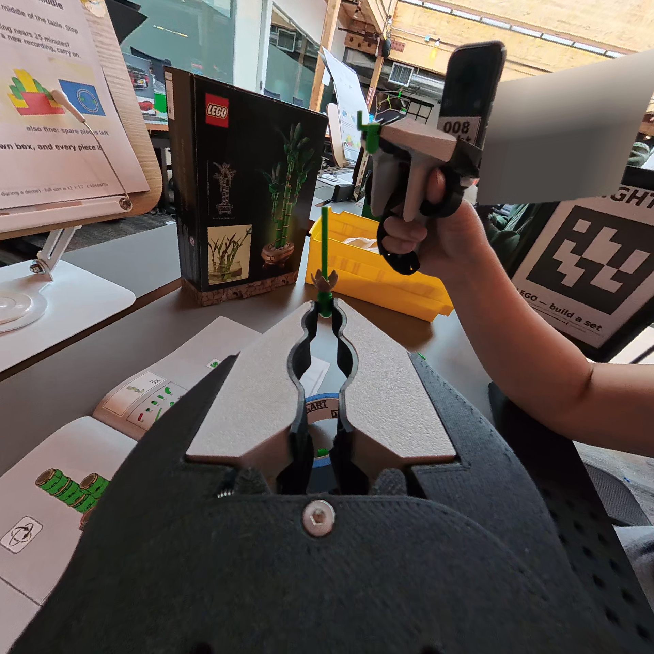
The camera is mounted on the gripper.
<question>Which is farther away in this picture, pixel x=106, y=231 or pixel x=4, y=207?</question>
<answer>Pixel x=106, y=231.</answer>
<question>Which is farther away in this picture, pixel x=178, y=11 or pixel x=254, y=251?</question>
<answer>Pixel x=178, y=11.</answer>
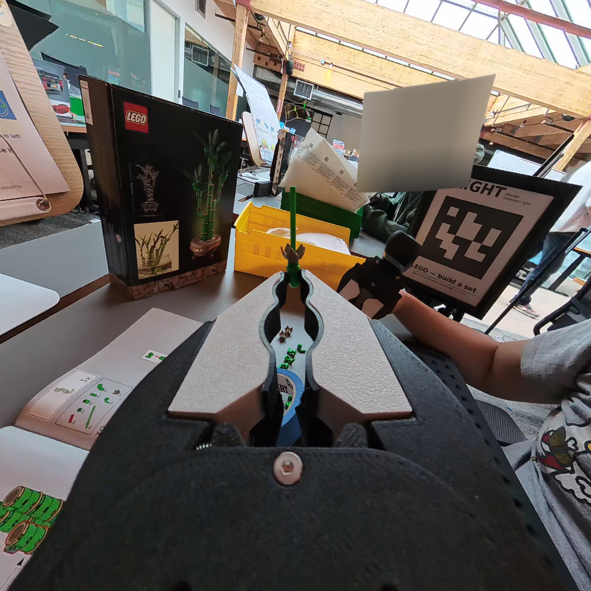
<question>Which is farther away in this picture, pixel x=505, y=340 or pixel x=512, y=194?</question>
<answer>Pixel x=505, y=340.</answer>
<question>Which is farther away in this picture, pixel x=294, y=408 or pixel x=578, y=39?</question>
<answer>Pixel x=578, y=39.</answer>
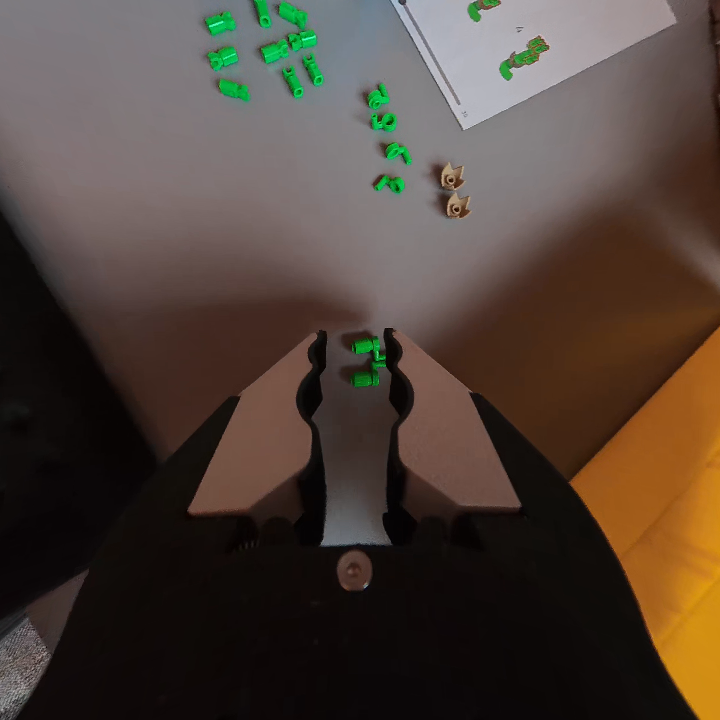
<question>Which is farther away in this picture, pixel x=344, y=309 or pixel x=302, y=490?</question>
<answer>Pixel x=344, y=309.</answer>
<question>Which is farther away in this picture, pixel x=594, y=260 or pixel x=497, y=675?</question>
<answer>Pixel x=594, y=260.</answer>
